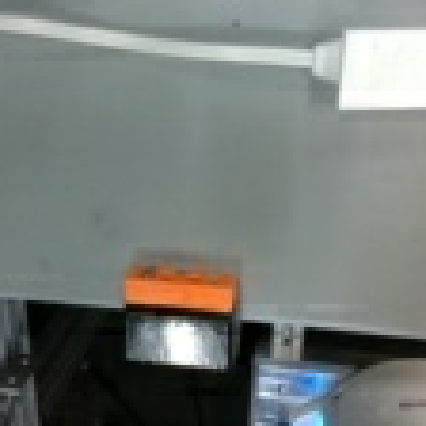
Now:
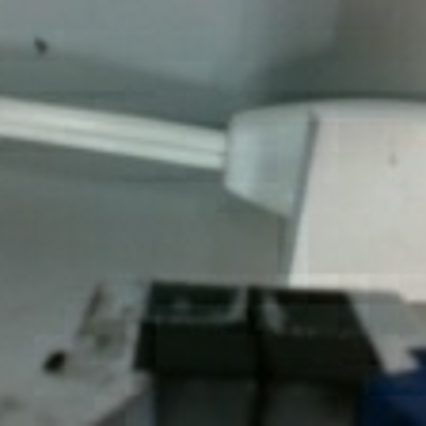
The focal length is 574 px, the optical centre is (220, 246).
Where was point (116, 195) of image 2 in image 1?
[261, 88]
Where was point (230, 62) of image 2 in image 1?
[310, 20]
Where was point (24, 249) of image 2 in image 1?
[219, 118]
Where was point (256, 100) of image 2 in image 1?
[323, 36]
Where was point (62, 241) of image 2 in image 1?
[236, 113]
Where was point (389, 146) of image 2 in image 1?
[373, 39]
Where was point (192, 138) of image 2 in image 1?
[295, 53]
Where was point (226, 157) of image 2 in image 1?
[310, 60]
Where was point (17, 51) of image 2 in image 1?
[223, 26]
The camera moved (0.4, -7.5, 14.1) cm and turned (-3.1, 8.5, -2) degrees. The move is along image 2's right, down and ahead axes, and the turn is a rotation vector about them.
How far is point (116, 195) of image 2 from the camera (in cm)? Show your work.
In image 1: (261, 88)
Lens distortion: small
Without the rotation = (261, 88) rotated by (3.1, -8.5, 2) degrees = (182, 54)
Parallax in y = 54 − 195 = -141 px
Pixels from centre = 54 − 246 = -192 px
Depth = (focal length × move down − pixels from centre × move ahead) / parallax = (574 × (-7.5) − (-192) × 14.1) / (-141) = (-4305 − (-2707.2)) / (-141) = -1597.8 / (-141) = 11.3 cm
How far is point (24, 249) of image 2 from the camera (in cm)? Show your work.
In image 1: (219, 118)
Lens distortion: small
Without the rotation = (219, 118) rotated by (3.1, -8.5, 2) degrees = (138, 82)
Parallax in y = 82 − 249 = -167 px
Pixels from centre = 82 − 246 = -164 px
Depth = (focal length × move down − pixels from centre × move ahead) / parallax = (574 × (-7.5) − (-164) × 14.1) / (-167) = (-4305 − (-2312.4)) / (-167) = -1992.6 / (-167) = 11.9 cm
